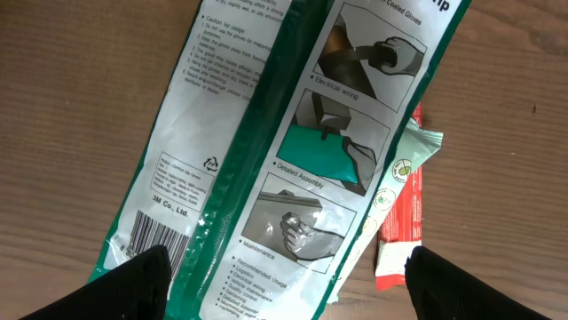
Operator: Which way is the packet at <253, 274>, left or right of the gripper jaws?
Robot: Left.
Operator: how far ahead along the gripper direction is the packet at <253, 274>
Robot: Roughly 4.4 cm.
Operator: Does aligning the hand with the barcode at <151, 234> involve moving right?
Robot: No.
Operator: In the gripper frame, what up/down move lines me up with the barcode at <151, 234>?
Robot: Down: 3.9 cm.
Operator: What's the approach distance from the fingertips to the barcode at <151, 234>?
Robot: Roughly 5.9 cm.
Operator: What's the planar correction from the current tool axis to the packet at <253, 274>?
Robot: Left: 1.7 cm / down: 5.3 cm.
